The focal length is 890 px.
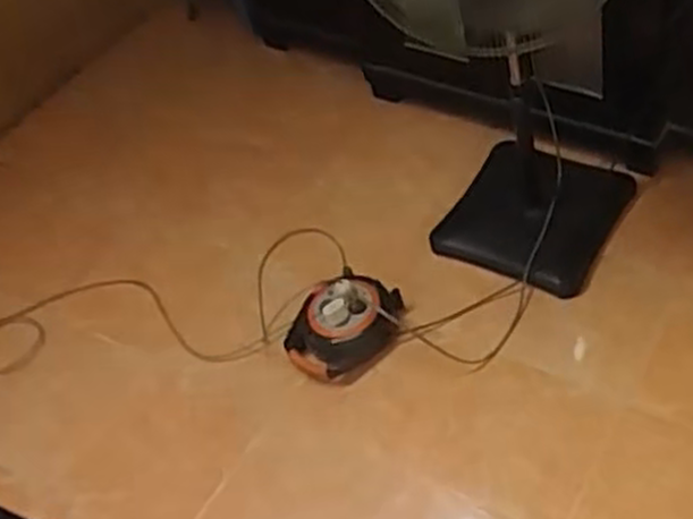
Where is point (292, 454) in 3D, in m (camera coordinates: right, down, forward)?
(-0.084, 0.361, 1.706)

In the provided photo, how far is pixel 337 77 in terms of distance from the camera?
2.246 metres

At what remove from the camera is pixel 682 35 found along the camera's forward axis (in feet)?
5.529

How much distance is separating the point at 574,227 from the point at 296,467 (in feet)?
2.495

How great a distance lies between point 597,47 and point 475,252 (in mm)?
502

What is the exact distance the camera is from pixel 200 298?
205.9cm

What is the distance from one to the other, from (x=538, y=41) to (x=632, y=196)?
622 millimetres

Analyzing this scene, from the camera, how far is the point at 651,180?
6.124ft

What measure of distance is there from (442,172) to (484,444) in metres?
0.753

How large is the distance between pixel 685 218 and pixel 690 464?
57.0cm

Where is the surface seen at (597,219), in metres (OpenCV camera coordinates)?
(0.552, -0.088, 1.883)

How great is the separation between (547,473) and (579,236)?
569 millimetres

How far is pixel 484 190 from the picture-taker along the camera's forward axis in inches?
78.60

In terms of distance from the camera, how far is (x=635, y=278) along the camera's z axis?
1.743 m

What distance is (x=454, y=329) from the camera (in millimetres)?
1785

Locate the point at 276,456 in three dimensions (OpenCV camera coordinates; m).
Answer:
(-0.113, 0.364, 1.718)

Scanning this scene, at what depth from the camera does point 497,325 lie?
1761 mm

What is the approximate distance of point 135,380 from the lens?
74.35 inches
